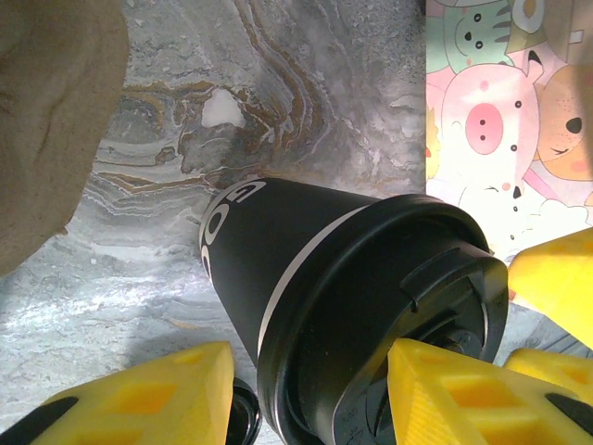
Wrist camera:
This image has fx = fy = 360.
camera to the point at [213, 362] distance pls Roughly 7.7 cm
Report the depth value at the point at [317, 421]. Roughly 8.5 cm
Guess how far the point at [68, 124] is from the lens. Roughly 9.8 cm
